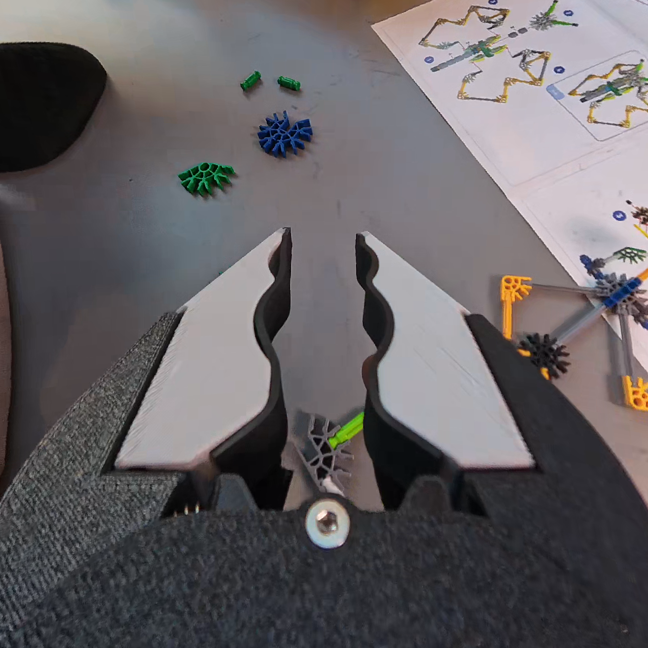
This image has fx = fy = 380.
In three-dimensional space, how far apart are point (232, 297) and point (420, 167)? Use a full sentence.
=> distance from point (232, 297) to point (420, 167) is roughly 7.3 in
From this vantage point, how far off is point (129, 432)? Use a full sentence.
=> In this image, the depth of point (129, 432) is roughly 2.8 in.
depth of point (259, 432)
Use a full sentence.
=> Point (259, 432) is at a depth of 2.8 in.
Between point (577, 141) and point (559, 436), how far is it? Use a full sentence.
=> Measured in 3D, the distance from point (559, 436) to point (577, 141) is 9.2 in.
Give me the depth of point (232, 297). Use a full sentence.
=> The range from the camera to point (232, 297) is 4.0 in.
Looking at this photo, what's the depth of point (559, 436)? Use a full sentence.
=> Point (559, 436) sits 2.8 in from the camera.
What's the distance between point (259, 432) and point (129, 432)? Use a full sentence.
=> The straight-line distance between point (259, 432) and point (129, 432) is 0.9 in.
